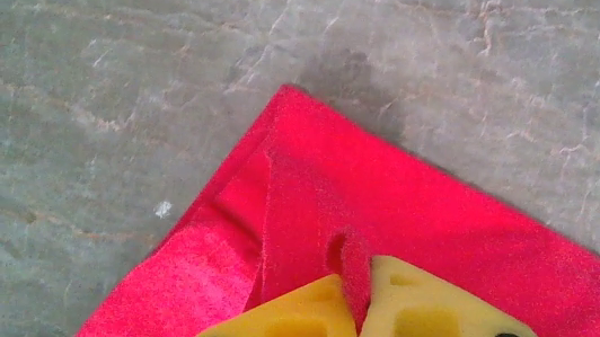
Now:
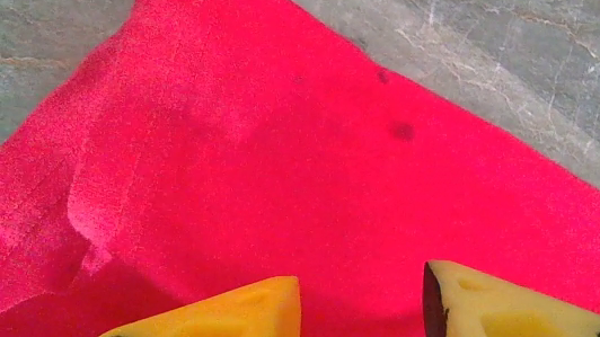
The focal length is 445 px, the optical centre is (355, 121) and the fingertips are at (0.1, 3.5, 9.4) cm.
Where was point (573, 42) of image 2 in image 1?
[532, 202]
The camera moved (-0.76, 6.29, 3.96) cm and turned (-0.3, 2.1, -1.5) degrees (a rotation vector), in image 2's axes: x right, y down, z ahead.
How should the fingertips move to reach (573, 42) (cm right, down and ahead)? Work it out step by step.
In image 1: (532, 202)
Lens distortion: small
Corrected for the turn = (532, 202) rotated by (0.3, -2.1, 1.5) degrees = (511, 203)
Disparity in y = 203 - 42 = 161 px
Pixels from centre = 203 - 121 = 82 px
Depth = (focal length · move down - pixels from centre · move ahead) / disparity = (445 · 6.29 - 82 · 3.96) / 161 = (2799.05 - 324.72) / 161 = 2474.33 / 161 = 15.4 cm
Right of the camera = (x - centre x) · depth / focal length = (573 - 355) · 15.4 / 445 = 7.5 cm
Down from the camera = (y - centre y) · depth / focal length = (42 - 121) · 15.4 / 445 = -2.7 cm
From the fingertips = (right, down, depth) - fingertips = (7.5, -2.7, 15.4) - (0.1, 3.5, 9.4) = (7.4, -6.2, 6.0) cm
Between the fingers? no
